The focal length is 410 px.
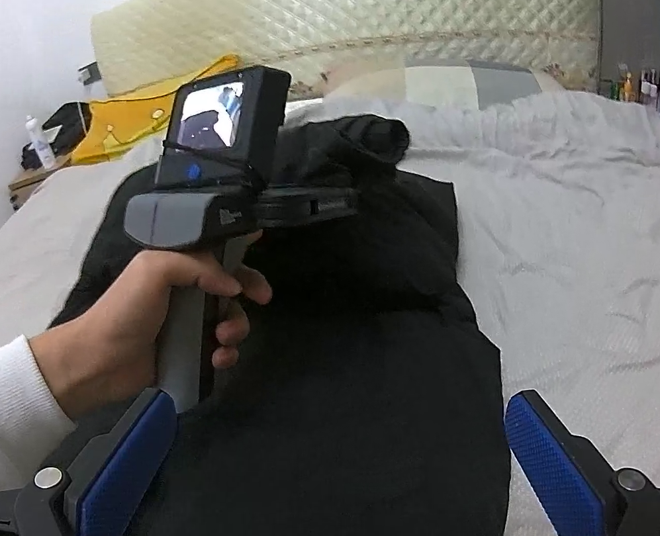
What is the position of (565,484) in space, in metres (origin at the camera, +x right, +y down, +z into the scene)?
(0.052, 0.048, 0.070)

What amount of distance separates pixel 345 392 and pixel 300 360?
0.06 m

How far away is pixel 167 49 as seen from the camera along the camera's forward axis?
3.957ft

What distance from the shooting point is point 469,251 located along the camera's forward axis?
1.729 feet

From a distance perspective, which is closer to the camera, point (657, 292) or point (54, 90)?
point (657, 292)

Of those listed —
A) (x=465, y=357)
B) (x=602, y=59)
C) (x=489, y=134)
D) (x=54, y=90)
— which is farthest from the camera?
(x=54, y=90)

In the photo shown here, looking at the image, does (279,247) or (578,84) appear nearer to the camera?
(279,247)

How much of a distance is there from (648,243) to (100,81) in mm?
1885

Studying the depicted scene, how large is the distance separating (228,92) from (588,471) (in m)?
0.26

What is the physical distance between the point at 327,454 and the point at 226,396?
118 millimetres

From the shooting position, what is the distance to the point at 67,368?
197 millimetres

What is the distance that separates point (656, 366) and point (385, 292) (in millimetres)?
320

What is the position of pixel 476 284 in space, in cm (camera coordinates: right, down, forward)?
(17.9, 2.0, 47.9)

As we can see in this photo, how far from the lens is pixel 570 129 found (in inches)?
27.20

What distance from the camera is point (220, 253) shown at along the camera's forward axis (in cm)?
24.2

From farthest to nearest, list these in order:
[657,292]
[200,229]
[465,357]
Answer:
[657,292] → [465,357] → [200,229]

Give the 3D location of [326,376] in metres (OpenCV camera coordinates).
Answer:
(-0.003, 0.099, 0.367)

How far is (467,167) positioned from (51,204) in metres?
1.06

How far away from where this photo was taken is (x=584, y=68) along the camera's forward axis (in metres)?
1.00

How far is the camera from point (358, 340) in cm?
39.5

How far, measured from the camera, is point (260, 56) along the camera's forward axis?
118.8cm

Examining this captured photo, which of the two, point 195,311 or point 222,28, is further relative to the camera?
point 222,28

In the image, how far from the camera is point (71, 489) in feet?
0.20
